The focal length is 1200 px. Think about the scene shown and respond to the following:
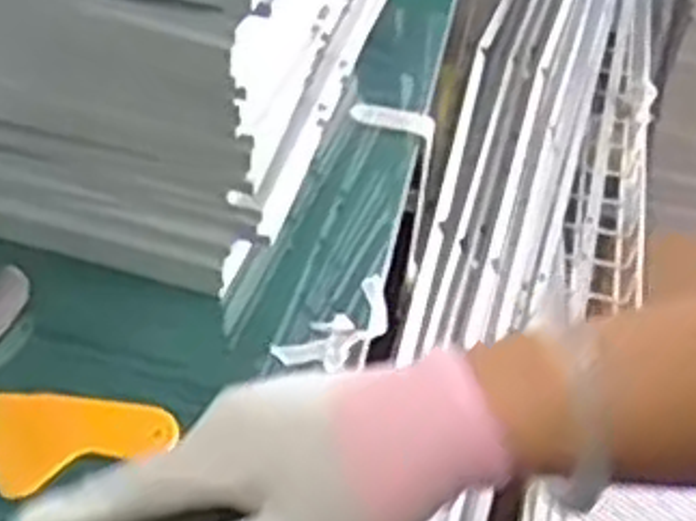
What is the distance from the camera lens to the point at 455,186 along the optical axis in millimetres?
1076

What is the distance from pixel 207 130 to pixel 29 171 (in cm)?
13.9

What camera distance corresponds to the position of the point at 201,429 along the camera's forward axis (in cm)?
43.5

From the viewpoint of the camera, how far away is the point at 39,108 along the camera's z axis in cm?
70.0

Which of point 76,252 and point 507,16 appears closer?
point 76,252

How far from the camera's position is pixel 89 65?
0.65 m

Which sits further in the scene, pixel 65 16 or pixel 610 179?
pixel 610 179

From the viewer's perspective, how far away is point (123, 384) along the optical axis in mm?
823

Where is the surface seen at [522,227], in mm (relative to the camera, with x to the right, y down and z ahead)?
(151, -29, 1054)

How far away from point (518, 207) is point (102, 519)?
27.29 inches

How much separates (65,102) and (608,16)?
83.0 cm

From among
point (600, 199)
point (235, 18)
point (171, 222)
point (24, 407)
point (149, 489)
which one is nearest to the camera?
point (149, 489)

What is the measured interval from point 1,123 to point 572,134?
626 mm

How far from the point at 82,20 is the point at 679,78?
1.21 m

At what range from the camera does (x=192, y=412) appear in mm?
813

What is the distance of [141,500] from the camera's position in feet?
1.40

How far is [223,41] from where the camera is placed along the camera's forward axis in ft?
1.93

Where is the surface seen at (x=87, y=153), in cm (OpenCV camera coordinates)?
(-15.5, -6.4, 71.2)

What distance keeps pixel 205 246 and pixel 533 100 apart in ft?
1.76

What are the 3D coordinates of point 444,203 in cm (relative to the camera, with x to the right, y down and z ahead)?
(8.5, -5.0, 106.5)

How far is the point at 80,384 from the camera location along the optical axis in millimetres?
832

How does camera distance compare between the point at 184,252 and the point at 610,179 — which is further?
the point at 610,179

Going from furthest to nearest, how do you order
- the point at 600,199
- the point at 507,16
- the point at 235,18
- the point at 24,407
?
the point at 507,16 > the point at 600,199 > the point at 24,407 > the point at 235,18
